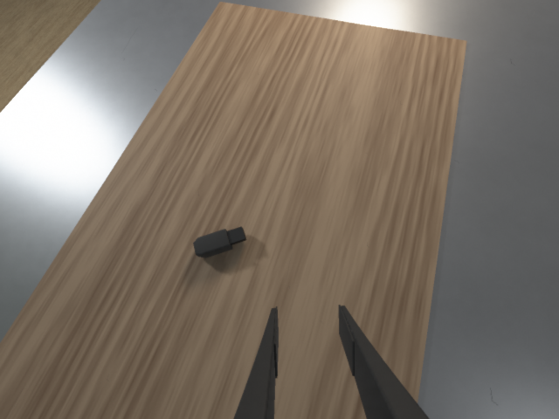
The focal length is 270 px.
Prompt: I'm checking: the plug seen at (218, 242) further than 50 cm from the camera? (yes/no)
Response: No

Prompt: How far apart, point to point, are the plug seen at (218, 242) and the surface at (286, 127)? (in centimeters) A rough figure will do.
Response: 16 cm

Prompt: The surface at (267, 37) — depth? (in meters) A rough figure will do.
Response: 0.40 m

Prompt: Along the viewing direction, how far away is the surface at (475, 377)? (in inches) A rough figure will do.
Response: 9 in

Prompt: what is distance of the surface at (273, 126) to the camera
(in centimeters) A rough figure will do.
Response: 34 cm

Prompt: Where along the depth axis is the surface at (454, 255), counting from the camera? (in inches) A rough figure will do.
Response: 10 in

